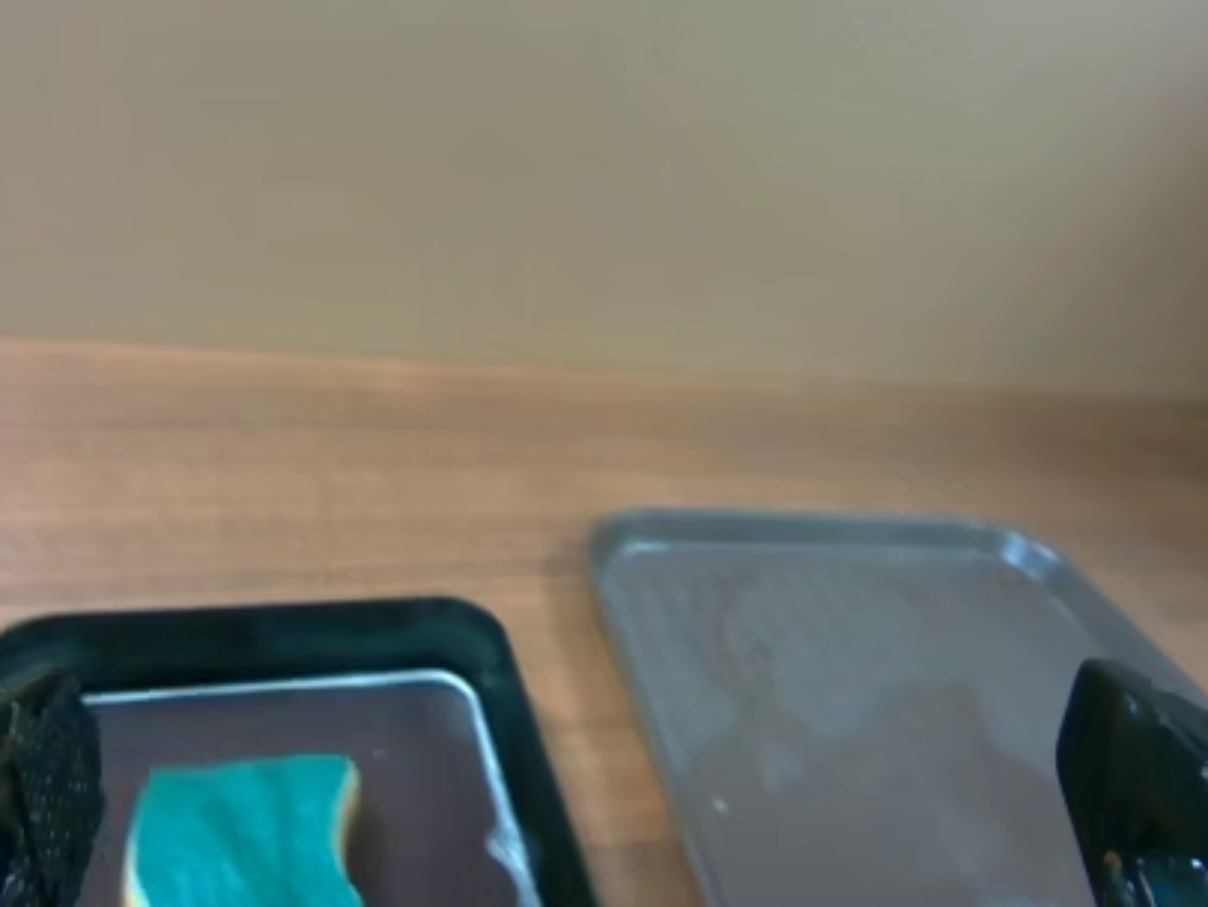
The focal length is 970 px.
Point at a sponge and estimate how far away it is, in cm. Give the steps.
Pixel: (237, 830)
Edge pixels: (129, 830), (344, 830)
Span in the image = 344 - 129 = 215 px
Actual span: about 6.3 cm
Depth = focal length * actual span / span in the image = 970 * 6.3 / 215 = 28.4 cm
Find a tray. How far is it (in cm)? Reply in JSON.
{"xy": [854, 648], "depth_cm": 47.7}
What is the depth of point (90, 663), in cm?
35.2
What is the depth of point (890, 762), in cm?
41.4
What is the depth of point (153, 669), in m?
0.36
